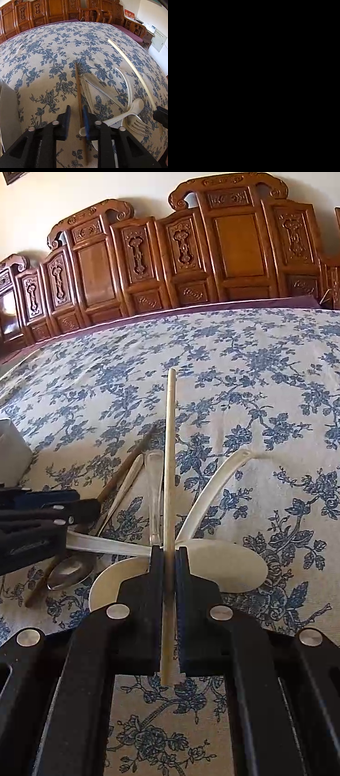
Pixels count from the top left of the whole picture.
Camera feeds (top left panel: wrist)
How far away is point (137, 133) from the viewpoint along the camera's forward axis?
9.8 cm

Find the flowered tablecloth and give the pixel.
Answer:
(46, 54)

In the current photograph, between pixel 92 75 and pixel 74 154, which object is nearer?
pixel 74 154

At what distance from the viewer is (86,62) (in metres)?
0.193

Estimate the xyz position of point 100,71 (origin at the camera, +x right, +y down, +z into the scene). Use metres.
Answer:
(0.038, -0.029, 0.180)

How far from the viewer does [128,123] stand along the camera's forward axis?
0.369 feet

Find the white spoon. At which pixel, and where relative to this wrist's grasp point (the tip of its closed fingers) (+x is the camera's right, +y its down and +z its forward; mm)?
(126, 114), offset (86, 10, -13)

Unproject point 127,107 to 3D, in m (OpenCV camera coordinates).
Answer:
(0.082, 0.043, 0.128)

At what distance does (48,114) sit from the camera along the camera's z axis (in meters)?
0.118

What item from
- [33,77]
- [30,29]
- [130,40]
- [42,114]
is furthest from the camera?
[30,29]

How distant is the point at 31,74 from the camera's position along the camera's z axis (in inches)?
6.24

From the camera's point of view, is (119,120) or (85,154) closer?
(85,154)

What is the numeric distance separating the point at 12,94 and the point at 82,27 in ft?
1.446

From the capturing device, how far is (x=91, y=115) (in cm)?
9.4

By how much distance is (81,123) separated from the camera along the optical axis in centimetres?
11.7

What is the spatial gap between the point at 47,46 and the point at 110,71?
216 mm

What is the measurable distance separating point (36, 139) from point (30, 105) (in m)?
0.090

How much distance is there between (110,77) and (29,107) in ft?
0.596

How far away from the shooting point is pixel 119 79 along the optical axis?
0.175m
